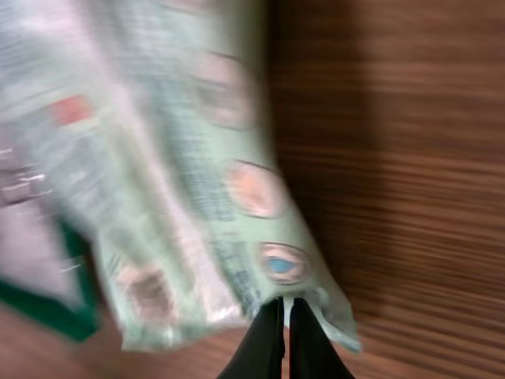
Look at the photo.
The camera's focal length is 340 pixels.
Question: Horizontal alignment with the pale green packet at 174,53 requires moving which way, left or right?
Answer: Looks like left.

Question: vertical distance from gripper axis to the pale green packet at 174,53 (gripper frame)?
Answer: Approximately 6.7 centimeters up.

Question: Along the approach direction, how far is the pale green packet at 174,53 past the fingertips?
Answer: 1.5 centimeters along the approach axis.

